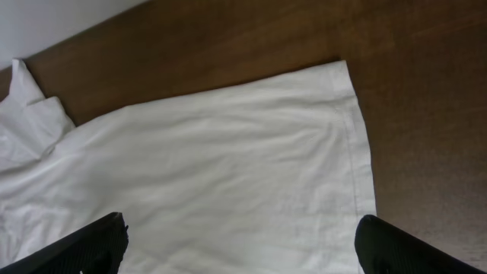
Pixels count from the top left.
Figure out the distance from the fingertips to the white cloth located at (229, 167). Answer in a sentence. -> The separation between the fingertips and the white cloth located at (229, 167) measures 21.1 cm.
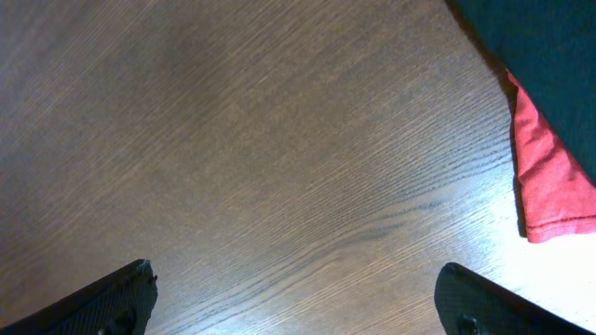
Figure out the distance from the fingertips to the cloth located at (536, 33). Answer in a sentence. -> The separation between the fingertips and the cloth located at (536, 33) measures 23.2 cm.
